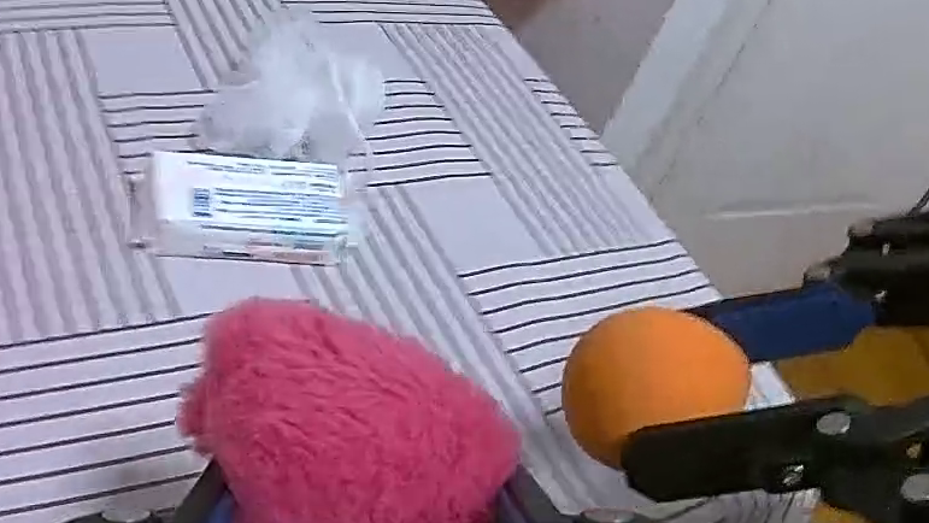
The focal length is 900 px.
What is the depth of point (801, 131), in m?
1.170
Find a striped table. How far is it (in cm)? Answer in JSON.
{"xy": [471, 236], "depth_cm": 41.3}
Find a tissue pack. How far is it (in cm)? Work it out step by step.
Location: (247, 219)
Edges: (246, 258), (251, 158)
Apparent size = sqrt((251 - 246)^2 + (258 - 158)^2) = 100 px
Physical size: about 4.1 cm
Distance from the camera = focal length * physical size / apparent size = 900 * 4.1 / 100 = 36.9 cm
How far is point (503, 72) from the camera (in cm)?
52.8
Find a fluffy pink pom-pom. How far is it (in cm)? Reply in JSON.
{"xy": [351, 466], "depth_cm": 13.0}
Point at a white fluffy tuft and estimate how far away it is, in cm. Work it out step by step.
Location: (293, 99)
Edges: (229, 72), (370, 127)
Apparent size = sqrt((370 - 229)^2 + (127 - 72)^2) = 151 px
Physical size: about 6.7 cm
Distance from the camera = focal length * physical size / apparent size = 900 * 6.7 / 151 = 39.9 cm
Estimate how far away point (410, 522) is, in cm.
13.1
